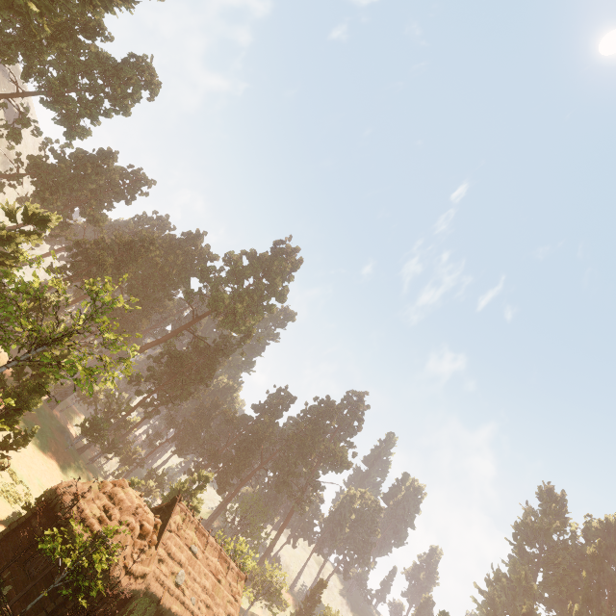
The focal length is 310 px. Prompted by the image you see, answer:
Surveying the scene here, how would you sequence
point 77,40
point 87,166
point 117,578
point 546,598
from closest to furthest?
point 117,578
point 77,40
point 87,166
point 546,598

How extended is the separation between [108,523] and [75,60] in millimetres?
45941

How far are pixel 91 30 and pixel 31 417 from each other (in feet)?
151

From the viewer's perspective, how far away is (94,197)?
2026 inches

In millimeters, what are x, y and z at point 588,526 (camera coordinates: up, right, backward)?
(-51405, 66157, -72625)

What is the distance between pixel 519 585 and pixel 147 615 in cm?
8296

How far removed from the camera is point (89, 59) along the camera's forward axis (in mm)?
35938

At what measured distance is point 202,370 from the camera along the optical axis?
6044cm

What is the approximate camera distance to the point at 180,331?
5884 centimetres

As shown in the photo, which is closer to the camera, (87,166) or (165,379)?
(87,166)

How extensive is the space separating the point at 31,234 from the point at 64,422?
4201 cm

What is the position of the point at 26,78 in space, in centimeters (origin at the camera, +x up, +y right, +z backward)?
(2362, -2896, -3169)

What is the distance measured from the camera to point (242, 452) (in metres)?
63.2

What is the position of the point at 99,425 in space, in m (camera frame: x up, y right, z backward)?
(-17.33, -30.64, -45.28)

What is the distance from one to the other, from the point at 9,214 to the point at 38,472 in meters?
25.4

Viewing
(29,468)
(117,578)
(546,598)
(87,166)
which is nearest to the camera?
(117,578)

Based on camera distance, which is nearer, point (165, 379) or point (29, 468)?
point (29, 468)

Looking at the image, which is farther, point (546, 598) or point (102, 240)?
point (546, 598)

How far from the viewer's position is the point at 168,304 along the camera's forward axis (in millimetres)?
73750

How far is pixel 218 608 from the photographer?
26.6m

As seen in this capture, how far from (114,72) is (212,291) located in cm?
3456

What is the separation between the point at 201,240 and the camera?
2655 inches

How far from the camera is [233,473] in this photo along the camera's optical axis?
6344cm
